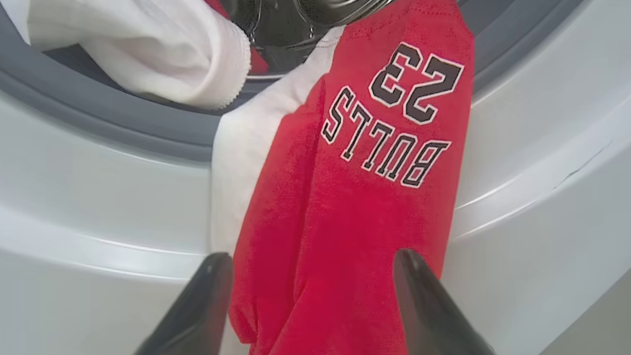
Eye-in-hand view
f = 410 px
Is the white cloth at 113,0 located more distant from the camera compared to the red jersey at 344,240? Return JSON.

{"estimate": false}

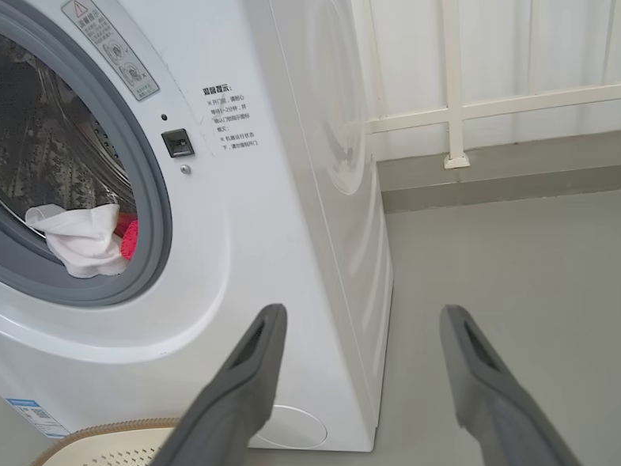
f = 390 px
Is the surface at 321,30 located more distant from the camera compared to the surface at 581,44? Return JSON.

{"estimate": false}

